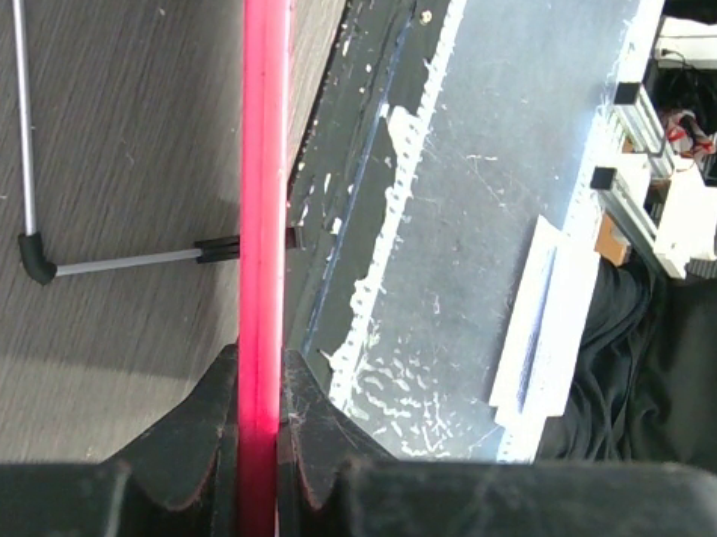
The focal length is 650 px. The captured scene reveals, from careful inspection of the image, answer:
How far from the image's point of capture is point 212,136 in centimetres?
37.0

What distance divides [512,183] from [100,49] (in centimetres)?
47.4

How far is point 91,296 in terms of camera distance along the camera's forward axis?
1.061 feet

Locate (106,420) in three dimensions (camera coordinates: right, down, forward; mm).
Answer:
(-139, 84, 343)

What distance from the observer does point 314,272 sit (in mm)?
464

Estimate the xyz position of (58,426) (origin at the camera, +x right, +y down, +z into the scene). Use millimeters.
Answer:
(-156, 82, 319)

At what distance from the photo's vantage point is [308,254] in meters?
0.458

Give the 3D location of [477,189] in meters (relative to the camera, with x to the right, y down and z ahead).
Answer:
(0.108, -0.073, 0.630)

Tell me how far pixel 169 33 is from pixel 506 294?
1.597 feet

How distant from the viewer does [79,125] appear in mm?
302

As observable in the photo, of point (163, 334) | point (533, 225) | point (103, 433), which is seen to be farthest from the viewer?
point (533, 225)

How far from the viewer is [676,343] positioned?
1171 mm

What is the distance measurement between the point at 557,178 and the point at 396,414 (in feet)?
1.174

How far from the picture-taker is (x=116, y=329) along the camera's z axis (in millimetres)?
339

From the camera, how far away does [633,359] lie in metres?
1.150

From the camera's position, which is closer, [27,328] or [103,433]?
[27,328]

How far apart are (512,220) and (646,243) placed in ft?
1.472

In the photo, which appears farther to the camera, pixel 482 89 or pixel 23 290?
pixel 482 89

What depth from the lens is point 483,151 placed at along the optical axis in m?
0.629

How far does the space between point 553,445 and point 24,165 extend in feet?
2.893

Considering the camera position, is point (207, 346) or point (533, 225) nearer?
point (207, 346)

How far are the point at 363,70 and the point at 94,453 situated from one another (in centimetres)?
31.1

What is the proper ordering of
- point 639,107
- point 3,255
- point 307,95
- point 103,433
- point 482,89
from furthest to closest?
point 639,107 > point 482,89 > point 307,95 > point 103,433 > point 3,255
